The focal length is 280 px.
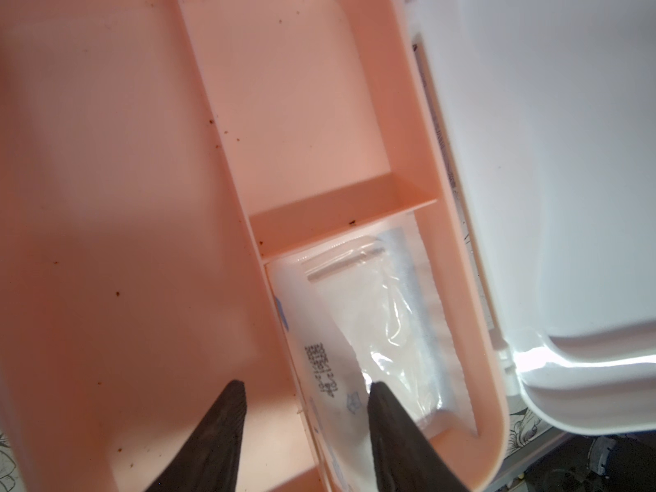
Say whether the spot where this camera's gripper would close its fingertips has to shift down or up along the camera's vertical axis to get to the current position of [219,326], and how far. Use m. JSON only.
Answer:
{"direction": "up", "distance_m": 0.020}

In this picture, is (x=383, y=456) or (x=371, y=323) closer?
(x=383, y=456)

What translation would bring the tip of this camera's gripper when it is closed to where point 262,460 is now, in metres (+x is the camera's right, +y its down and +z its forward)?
(-0.021, 0.034, 0.017)

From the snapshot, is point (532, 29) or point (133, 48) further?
point (532, 29)

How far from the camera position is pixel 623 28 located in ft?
0.361

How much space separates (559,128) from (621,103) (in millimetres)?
23

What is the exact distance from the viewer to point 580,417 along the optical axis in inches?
4.84

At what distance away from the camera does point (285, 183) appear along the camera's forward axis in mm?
106

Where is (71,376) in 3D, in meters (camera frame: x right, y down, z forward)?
(-0.085, 0.040, 0.085)

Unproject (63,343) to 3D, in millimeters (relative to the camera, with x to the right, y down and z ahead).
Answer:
(-87, 30, 84)

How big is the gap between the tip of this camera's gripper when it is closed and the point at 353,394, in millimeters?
18

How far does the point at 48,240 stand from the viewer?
0.271 feet

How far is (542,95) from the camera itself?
11.2 centimetres

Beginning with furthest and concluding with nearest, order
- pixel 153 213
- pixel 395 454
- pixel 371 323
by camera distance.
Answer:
pixel 371 323
pixel 153 213
pixel 395 454

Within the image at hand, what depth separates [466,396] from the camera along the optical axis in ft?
0.407

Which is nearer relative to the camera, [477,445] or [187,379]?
[187,379]

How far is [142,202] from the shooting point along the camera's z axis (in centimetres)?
9.2

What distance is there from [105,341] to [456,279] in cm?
12.9

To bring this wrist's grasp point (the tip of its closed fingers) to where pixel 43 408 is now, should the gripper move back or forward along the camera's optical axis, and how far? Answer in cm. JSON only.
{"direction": "back", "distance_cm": 2.1}

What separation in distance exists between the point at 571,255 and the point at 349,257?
0.301 ft

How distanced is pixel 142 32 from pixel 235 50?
0.031m

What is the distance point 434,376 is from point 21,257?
15.5 cm

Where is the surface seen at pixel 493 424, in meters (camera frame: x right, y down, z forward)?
(0.067, 0.068, 0.119)

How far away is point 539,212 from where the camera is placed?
119 mm

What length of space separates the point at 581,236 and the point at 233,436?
0.481 feet

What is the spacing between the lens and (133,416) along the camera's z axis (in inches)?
3.69

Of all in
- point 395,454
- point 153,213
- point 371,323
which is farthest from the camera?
point 371,323
